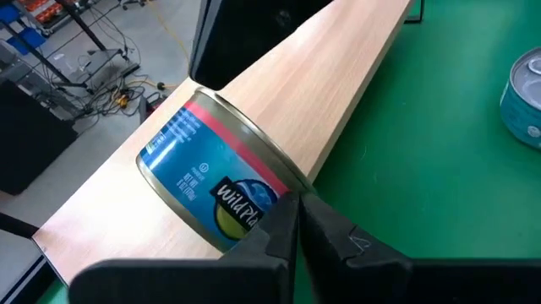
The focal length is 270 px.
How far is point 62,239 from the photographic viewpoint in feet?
0.698

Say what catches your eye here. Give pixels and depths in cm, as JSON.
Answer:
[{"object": "pale wooden shelf", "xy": [338, 76], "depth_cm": 22.7}, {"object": "blue tin", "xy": [215, 173], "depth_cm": 9.8}]

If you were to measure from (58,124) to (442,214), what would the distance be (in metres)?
2.518

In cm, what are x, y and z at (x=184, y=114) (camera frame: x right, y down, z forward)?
(-3.5, -1.6, 10.8)

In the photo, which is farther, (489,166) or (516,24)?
(516,24)

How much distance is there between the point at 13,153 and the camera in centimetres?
183.5

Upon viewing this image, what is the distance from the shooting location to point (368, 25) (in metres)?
0.257

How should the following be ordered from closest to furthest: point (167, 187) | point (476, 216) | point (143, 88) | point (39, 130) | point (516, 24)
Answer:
point (167, 187)
point (476, 216)
point (516, 24)
point (39, 130)
point (143, 88)

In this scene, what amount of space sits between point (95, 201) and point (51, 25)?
213.09 inches

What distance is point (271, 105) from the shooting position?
0.758 ft

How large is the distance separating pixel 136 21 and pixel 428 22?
12.918 feet

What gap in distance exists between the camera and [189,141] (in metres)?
0.102

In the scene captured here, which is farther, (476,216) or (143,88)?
(143,88)

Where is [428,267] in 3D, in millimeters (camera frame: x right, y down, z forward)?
(20, 14, 35)

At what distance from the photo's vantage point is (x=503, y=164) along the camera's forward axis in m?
0.187

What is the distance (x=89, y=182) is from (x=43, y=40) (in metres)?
4.831

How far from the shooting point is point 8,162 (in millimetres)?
1828

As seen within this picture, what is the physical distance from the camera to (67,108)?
224.1 centimetres
